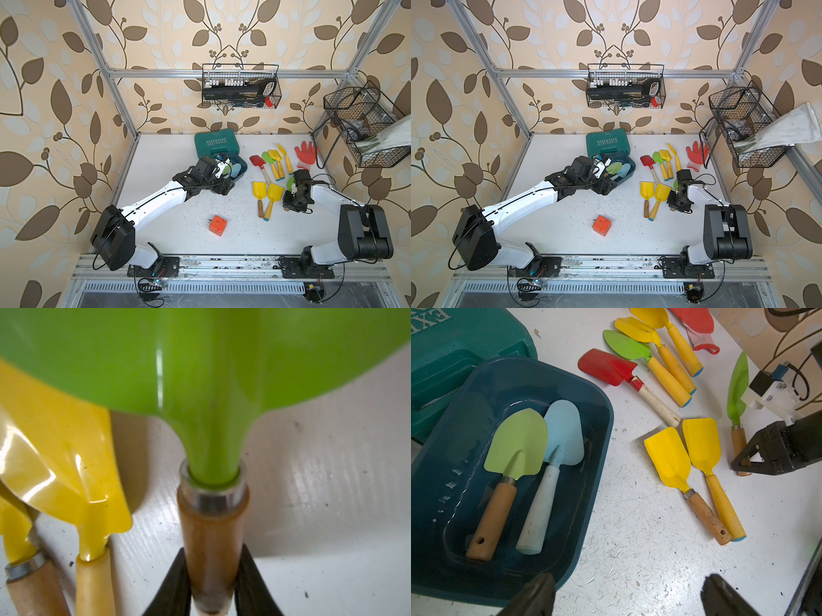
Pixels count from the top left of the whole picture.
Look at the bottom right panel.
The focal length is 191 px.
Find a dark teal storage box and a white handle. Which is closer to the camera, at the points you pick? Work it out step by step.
Dark teal storage box: at (593, 430), depth: about 29.0 cm
White handle: at (542, 513), depth: about 22.1 cm
Depths: 22.1 < 29.0
Answer: white handle
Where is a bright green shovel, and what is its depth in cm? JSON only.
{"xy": [737, 385], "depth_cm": 32.8}
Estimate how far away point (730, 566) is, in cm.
30.1
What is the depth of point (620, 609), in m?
0.241
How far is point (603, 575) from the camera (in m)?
0.247
